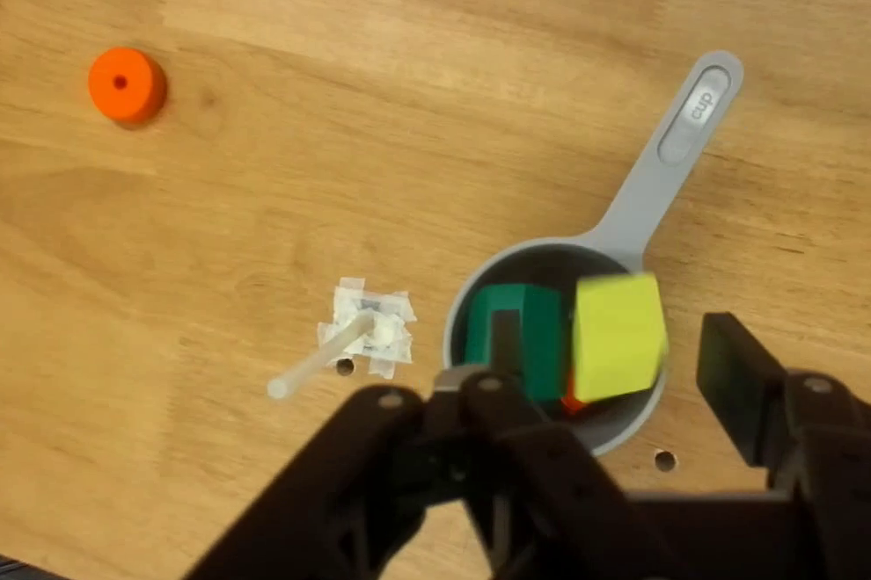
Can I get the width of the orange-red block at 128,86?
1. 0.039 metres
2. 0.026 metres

1.

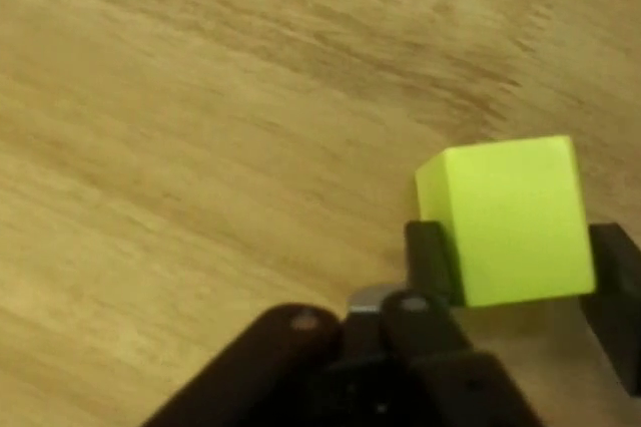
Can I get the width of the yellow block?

0.030 metres.

